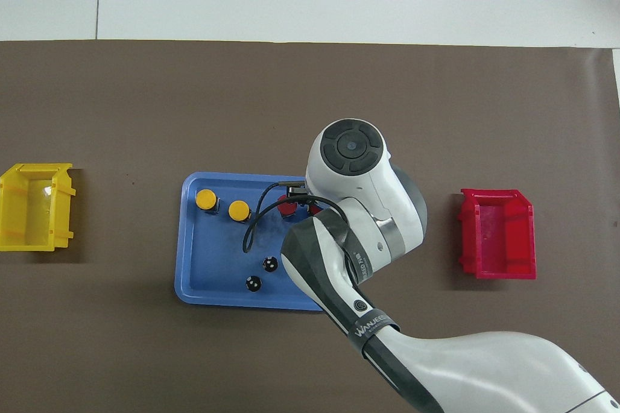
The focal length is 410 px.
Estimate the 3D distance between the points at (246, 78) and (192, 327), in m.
0.54
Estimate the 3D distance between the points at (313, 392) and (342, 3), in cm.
83.1
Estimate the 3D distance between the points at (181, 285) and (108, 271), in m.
0.16
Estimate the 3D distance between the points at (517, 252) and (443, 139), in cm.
27.1
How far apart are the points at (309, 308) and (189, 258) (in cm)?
26.0
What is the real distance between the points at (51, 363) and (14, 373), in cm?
7.5
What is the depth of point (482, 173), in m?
0.87
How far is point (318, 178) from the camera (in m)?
0.49
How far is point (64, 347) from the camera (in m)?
0.82
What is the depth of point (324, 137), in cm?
46.4
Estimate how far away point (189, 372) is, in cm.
81.8
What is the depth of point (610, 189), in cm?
86.3
